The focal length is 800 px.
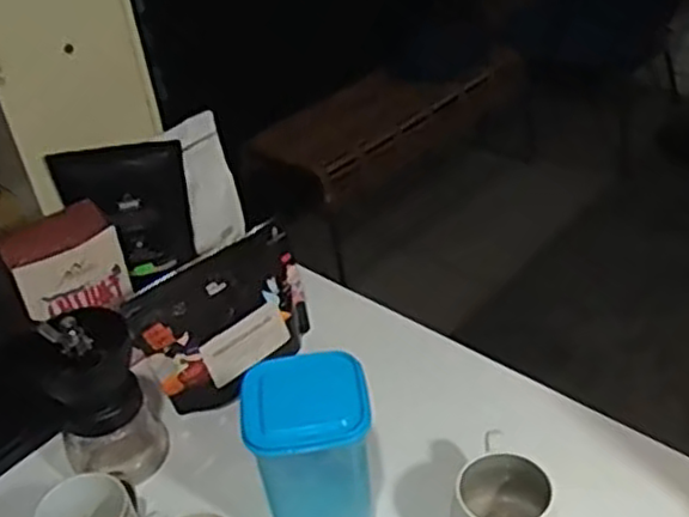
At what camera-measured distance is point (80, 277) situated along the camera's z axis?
830 millimetres

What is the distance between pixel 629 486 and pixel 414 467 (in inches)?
7.67

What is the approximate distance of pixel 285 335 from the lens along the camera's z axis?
0.862 meters

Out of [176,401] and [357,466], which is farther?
[176,401]

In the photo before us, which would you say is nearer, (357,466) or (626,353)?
(357,466)

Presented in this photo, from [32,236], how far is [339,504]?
41.3 centimetres

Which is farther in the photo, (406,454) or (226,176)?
(226,176)

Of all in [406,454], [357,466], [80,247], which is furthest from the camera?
[80,247]

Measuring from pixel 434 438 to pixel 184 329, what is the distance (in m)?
0.267

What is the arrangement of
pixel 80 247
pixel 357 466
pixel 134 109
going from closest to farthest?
pixel 357 466 → pixel 80 247 → pixel 134 109

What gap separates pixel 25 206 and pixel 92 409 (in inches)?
19.62

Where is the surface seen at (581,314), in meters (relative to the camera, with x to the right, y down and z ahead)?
(0.655, 0.153, 2.163)

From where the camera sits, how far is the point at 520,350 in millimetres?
2211

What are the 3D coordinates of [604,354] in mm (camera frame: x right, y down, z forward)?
(703, 260, 2113)

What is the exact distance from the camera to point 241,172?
2.415 metres

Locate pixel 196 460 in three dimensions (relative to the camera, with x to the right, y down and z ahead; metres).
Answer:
(-0.163, 0.223, 0.884)

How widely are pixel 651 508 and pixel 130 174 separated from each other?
62.0 centimetres

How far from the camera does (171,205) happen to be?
3.015ft

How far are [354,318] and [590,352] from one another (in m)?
1.280

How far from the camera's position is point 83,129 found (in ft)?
3.065

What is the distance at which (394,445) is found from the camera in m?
0.749

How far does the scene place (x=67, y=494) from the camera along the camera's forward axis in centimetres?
64.0

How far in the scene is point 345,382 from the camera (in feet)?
2.065
